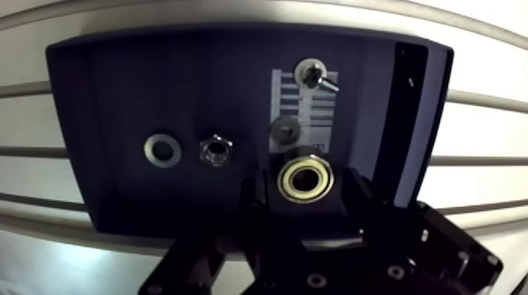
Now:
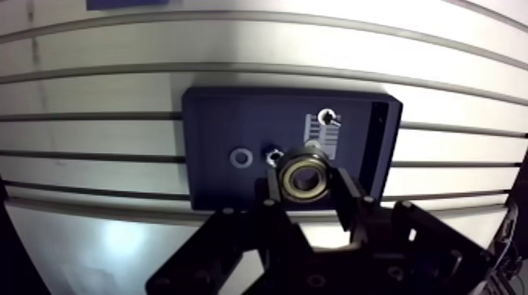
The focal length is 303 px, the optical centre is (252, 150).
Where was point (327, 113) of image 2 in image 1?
[311, 67]
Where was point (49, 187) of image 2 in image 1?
out of view
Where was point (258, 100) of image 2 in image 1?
[180, 48]
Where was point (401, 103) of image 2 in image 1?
[449, 51]
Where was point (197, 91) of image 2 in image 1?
[76, 39]
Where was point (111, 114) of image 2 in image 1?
out of view
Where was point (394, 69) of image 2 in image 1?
out of view
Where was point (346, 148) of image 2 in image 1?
[349, 134]
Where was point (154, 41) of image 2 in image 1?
out of view
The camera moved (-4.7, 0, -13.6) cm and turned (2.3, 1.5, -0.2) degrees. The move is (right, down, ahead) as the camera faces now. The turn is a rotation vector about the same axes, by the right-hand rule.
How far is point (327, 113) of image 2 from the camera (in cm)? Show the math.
Match in image 1: (311, 67)
Lens distortion: small
With the camera's turn undone = (311, 67) rotated by (-2.3, -1.5, 0.2) degrees = (303, 80)
Disparity in y = 80 - 113 = -33 px
Pixels from centre = 80 - 150 = -70 px
Depth = (focal length · move down - pixels from centre · move ahead) / disparity = (303 · 0 - (-70) · (-13.6)) / (-33) = (0 - 952) / (-33) = -952 / (-33) = 28.8 cm
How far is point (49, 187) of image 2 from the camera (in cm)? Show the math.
Match in image 1: out of view, so can't triangulate
Estimated depth ≈ 33.6 cm
